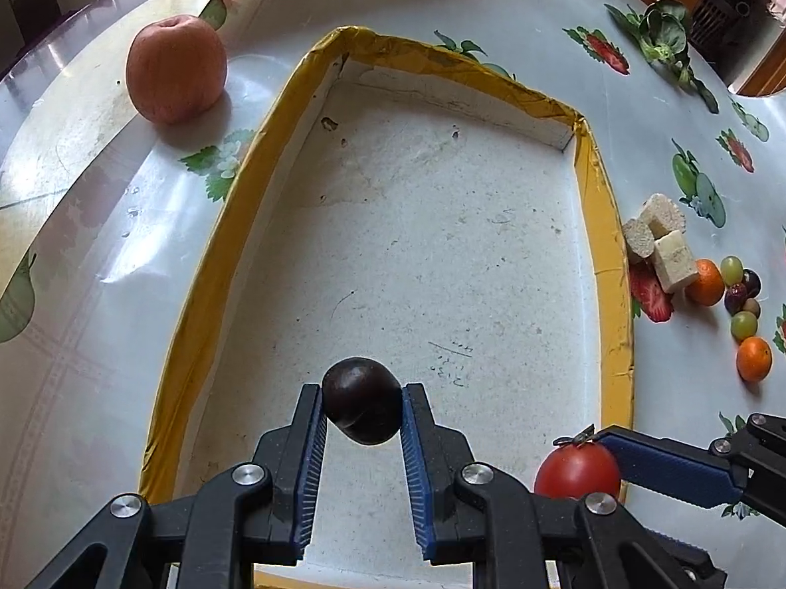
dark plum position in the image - <363, 400>
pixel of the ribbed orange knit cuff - not found
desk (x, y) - <70, 228>
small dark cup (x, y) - not in the image
